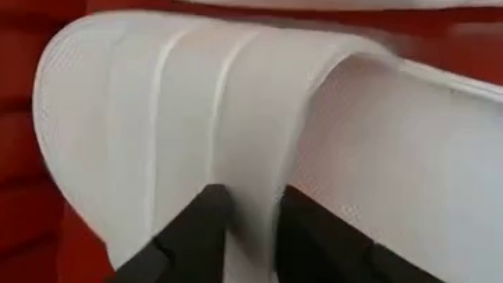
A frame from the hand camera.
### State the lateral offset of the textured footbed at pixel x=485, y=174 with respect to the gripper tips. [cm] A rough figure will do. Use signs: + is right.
+7

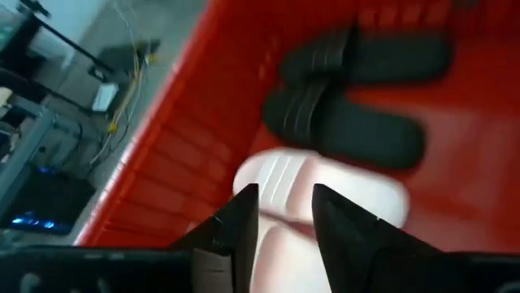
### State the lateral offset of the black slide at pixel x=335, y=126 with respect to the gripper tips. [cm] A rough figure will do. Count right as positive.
+10

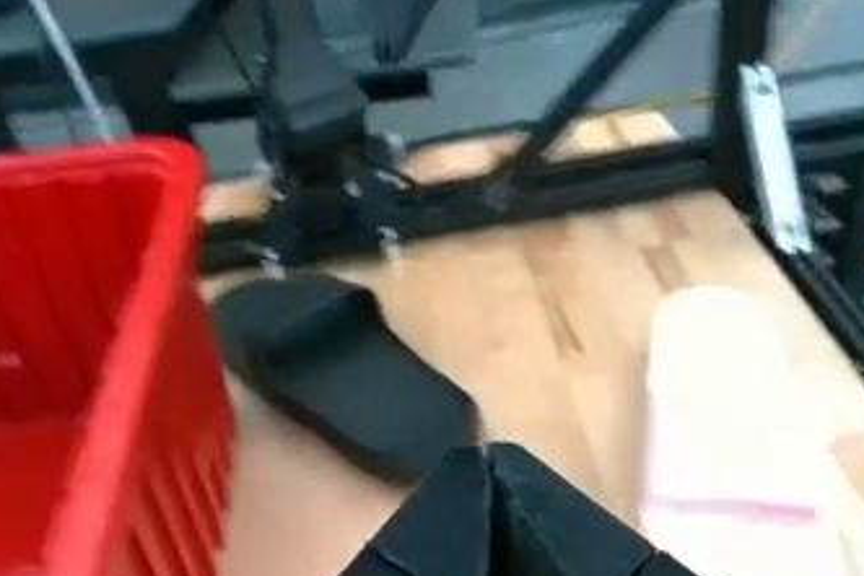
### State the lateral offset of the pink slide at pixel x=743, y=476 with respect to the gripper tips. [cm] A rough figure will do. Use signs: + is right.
+17

